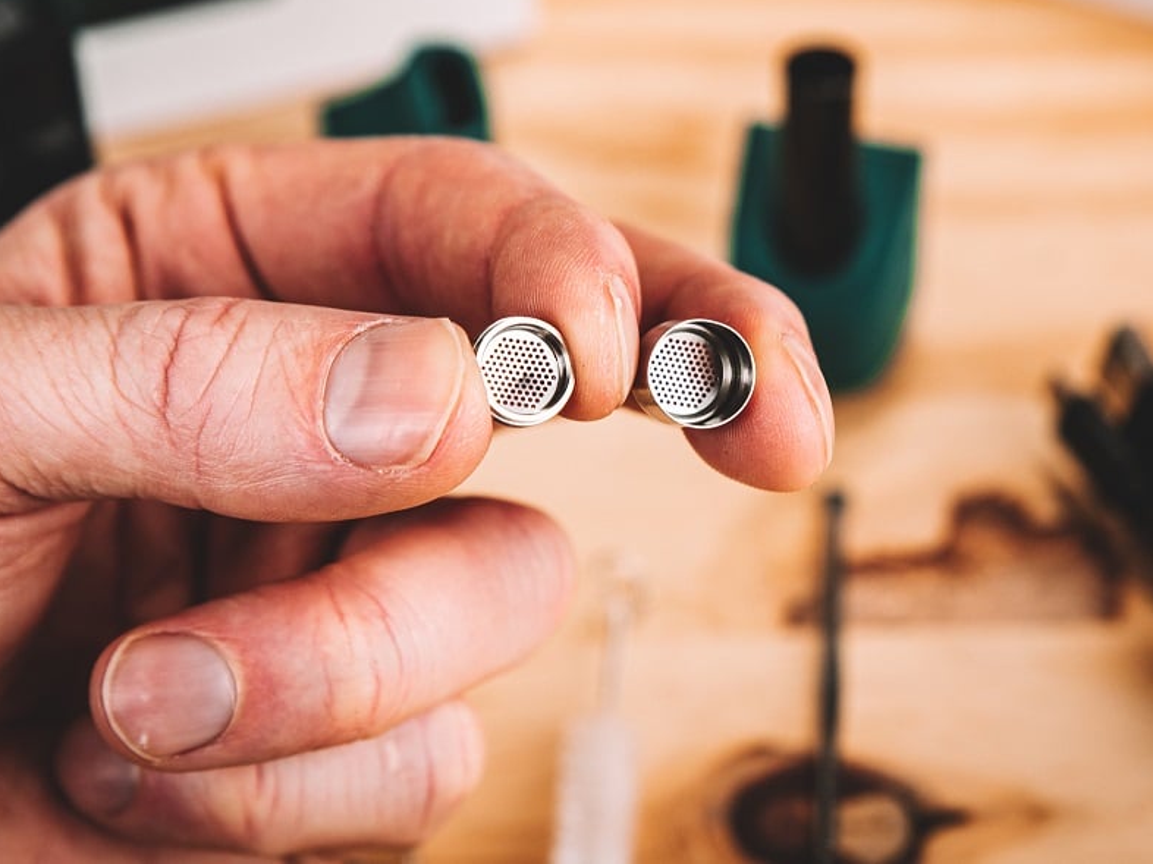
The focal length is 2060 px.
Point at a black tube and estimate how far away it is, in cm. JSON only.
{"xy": [819, 162], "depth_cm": 36.2}
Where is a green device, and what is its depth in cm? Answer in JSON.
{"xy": [829, 220], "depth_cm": 37.0}
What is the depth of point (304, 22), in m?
0.468
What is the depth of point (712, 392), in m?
0.278
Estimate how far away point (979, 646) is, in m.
0.343
